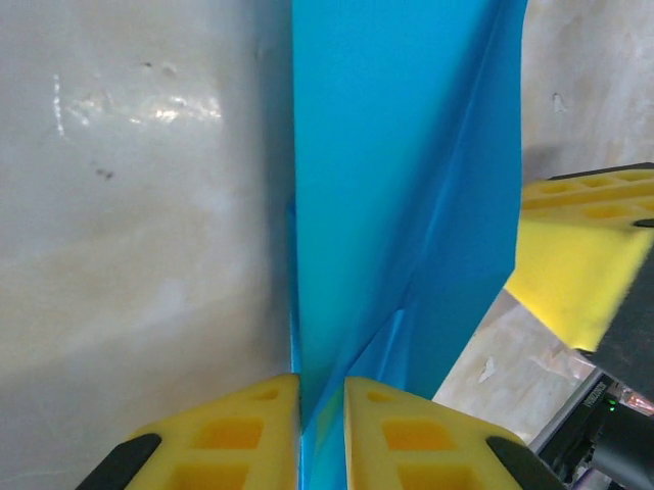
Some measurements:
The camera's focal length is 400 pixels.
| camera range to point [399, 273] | 115 mm |
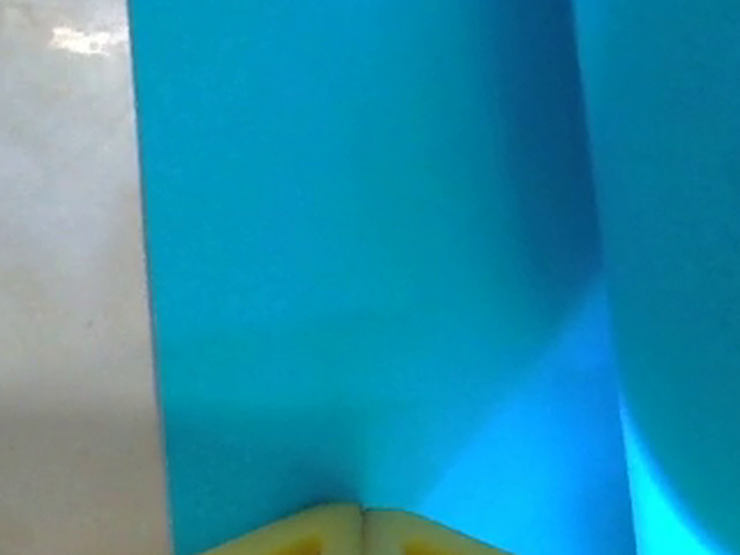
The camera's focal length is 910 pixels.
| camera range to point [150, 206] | 71 mm |
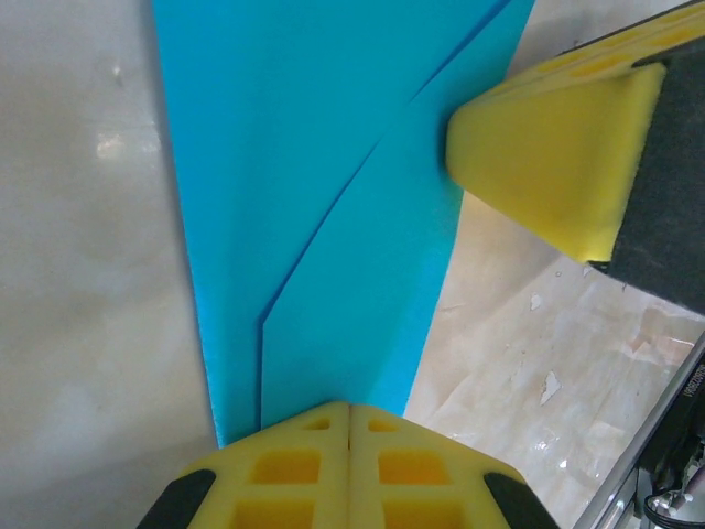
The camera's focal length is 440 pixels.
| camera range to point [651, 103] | 64 mm |
